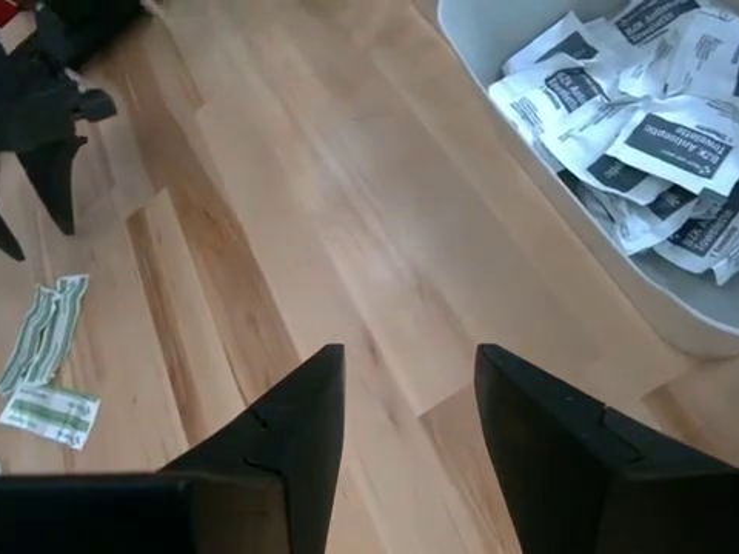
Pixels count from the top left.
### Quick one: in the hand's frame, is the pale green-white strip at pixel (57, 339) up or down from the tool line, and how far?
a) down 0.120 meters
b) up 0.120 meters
a

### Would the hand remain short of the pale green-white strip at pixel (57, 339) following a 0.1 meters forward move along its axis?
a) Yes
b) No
a

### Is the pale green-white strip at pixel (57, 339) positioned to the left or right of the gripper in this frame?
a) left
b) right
a

